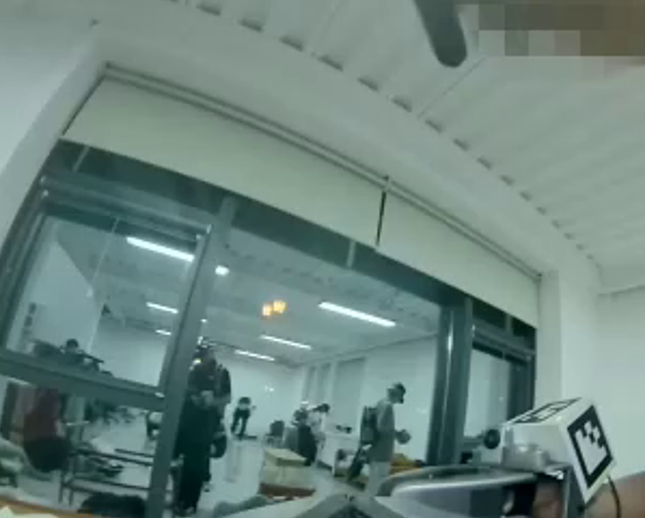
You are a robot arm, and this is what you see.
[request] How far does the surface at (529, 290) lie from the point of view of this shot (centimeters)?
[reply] About 252.7 centimeters from the camera.
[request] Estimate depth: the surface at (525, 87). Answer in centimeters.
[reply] Roughly 159.3 centimeters.
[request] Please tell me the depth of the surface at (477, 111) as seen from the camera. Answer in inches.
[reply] 71.9 inches or so.
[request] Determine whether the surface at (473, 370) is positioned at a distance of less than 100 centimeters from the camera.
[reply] No.
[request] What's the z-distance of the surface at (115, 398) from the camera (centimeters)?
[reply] Somewhere near 112.7 centimeters.
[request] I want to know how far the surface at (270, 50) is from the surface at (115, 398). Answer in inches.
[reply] I get 73.3 inches.
